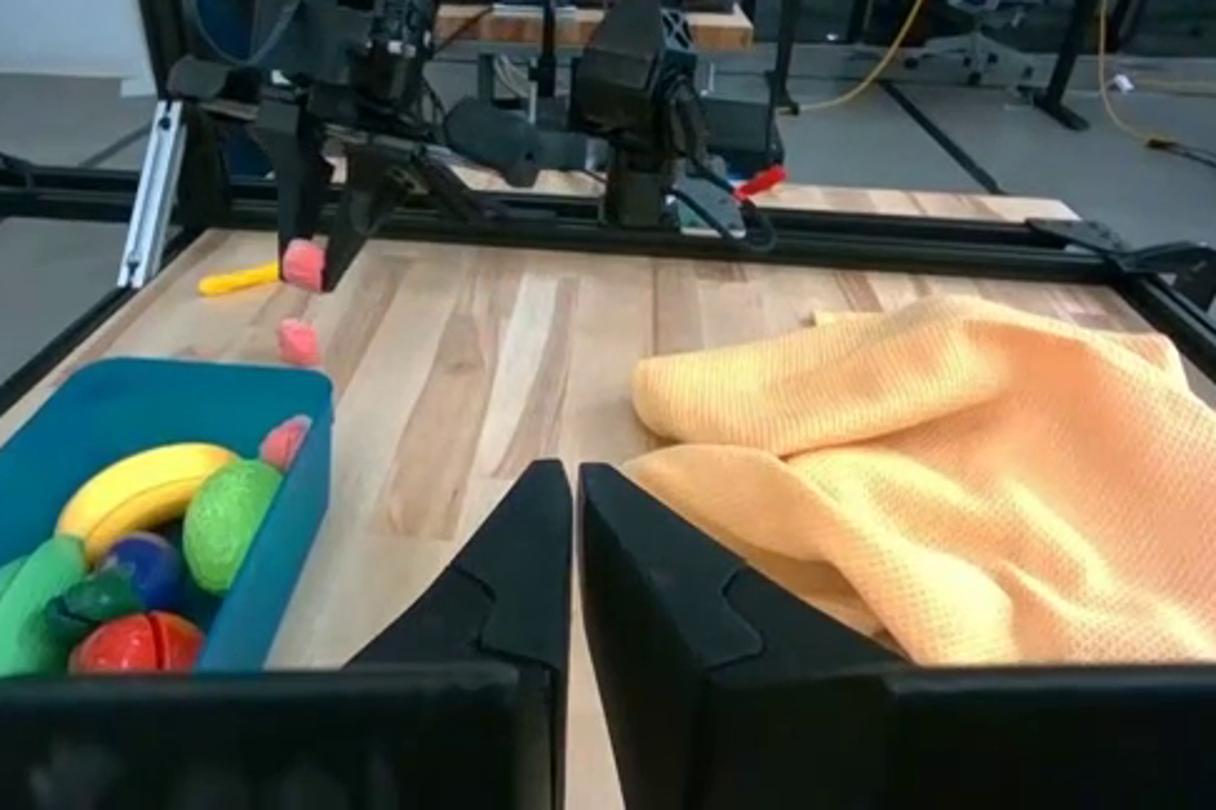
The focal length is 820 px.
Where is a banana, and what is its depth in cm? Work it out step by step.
Location: (131, 498)
Edges: (127, 458), (163, 524)
Size in the image = √((163 - 127)² + (524 - 458)²) = 75 px
Physical size ≈ 3.4 cm
Distance from the camera = focal length × physical size / size in the image = 820 × 3.4 / 75 = 37.2 cm
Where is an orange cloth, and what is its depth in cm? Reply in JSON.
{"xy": [959, 461], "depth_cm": 40.3}
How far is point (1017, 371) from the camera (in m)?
0.411
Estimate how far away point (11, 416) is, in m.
0.462
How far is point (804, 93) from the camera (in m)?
4.065
